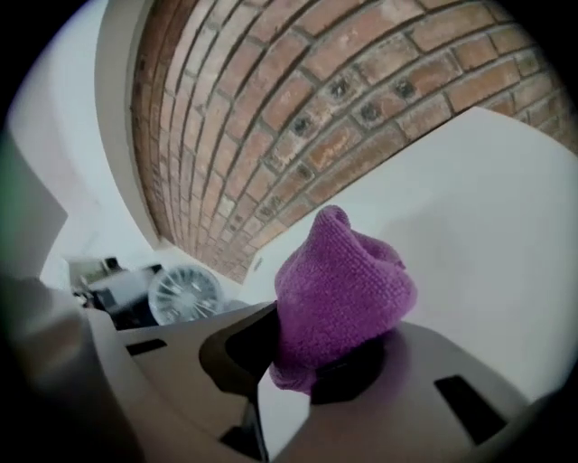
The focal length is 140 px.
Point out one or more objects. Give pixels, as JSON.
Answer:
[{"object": "purple cloth", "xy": [343, 290]}]

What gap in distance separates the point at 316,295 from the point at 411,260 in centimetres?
13.7

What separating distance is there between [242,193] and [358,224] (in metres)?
0.327

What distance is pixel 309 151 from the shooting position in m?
0.253

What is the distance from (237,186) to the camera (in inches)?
14.49

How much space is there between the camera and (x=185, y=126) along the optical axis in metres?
0.246

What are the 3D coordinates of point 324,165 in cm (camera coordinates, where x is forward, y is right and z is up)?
(26.6, 6.8, 14.5)

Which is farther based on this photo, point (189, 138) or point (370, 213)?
point (189, 138)

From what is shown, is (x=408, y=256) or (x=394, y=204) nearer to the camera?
(x=408, y=256)

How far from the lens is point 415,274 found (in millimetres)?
115

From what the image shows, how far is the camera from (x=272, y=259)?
0.441 m

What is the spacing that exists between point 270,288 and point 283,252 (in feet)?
0.352

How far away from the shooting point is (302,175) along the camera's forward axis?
299 mm

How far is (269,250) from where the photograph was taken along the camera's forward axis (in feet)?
1.611

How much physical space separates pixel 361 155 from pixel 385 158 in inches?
1.89

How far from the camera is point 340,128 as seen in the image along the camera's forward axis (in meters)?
0.205

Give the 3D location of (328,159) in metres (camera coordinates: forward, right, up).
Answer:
(0.255, 0.074, 0.152)

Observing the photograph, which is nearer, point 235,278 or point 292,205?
point 292,205
